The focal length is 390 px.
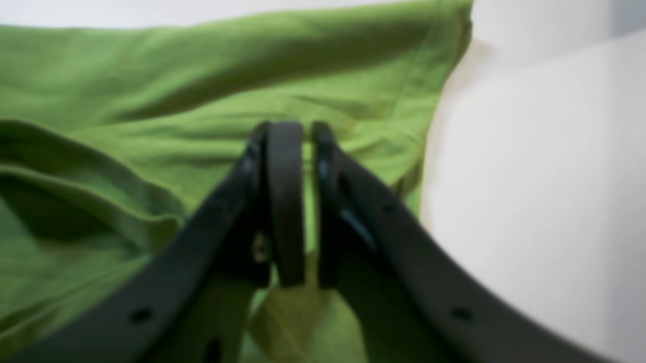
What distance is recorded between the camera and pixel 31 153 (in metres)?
0.162

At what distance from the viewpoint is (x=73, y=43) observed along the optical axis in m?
0.173

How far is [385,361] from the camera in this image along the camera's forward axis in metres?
0.079

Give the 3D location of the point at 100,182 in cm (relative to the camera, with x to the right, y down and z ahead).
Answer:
(-9.6, 0.0, 16.4)

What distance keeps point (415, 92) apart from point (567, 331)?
0.413 feet

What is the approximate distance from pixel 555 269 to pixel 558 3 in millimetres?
136

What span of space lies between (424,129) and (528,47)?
0.078 metres

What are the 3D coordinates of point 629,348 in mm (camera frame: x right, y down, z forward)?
(136, 75, 179)

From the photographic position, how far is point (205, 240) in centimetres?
7.3

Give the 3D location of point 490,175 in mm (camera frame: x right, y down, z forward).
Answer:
(78, -3, 187)

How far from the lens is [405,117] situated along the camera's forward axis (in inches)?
6.93

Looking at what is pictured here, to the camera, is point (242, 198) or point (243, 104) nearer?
point (242, 198)

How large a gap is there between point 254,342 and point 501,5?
0.202m

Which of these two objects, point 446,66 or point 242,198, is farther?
point 446,66

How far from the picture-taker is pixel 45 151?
162mm

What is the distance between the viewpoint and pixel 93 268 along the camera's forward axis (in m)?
0.161

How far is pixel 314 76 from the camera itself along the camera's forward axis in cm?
17.5

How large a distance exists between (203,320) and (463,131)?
0.521 ft

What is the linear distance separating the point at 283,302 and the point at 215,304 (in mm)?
96

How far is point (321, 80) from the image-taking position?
0.575 feet

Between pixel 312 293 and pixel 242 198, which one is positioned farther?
pixel 312 293
